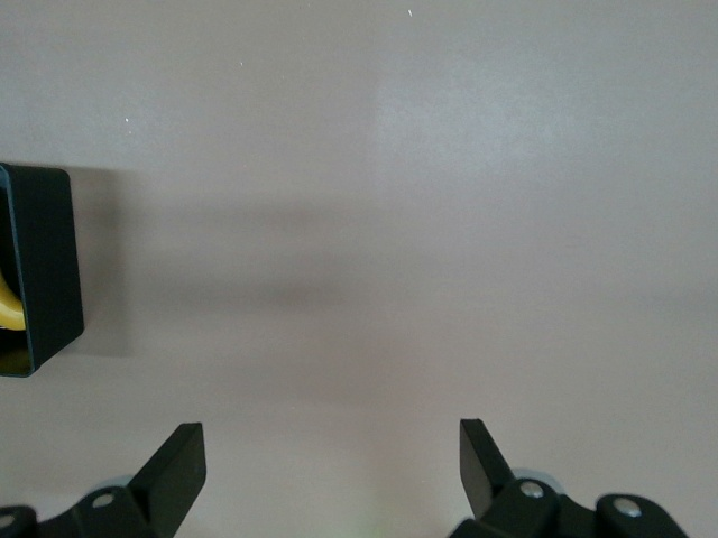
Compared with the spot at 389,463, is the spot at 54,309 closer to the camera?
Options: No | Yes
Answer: Yes
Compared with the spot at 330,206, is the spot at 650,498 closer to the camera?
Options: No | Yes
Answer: No
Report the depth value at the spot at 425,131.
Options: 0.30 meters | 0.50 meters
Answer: 0.50 meters
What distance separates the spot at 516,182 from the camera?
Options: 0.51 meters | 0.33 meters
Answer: 0.51 meters
